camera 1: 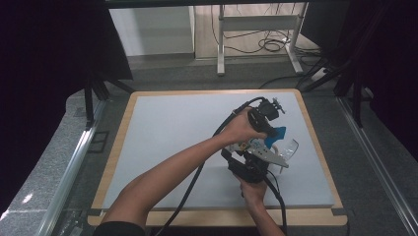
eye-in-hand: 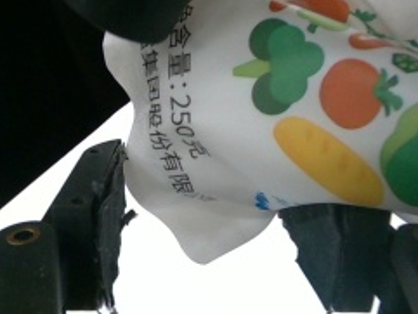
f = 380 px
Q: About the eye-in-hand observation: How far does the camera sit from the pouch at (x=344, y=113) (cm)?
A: 7.3 cm.
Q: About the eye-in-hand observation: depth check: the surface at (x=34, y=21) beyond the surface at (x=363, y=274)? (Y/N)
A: Y.
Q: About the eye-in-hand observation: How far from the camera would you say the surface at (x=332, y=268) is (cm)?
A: 8.1 cm.
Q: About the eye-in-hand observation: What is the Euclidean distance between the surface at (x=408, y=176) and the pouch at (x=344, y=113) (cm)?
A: 1.6 cm.
